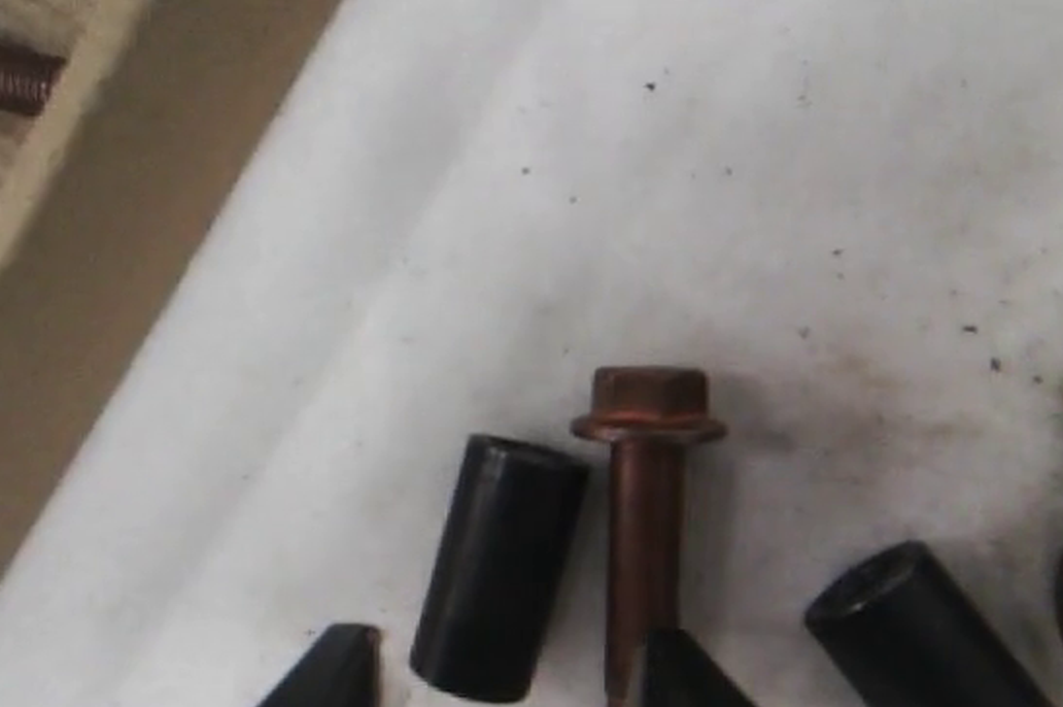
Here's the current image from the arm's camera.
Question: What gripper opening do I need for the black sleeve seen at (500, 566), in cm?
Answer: About 1.7 cm.

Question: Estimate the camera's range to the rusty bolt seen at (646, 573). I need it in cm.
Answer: About 12.5 cm.

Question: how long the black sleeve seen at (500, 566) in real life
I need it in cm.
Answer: About 3.5 cm.

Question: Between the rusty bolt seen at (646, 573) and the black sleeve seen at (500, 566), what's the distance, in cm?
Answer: About 1.9 cm.

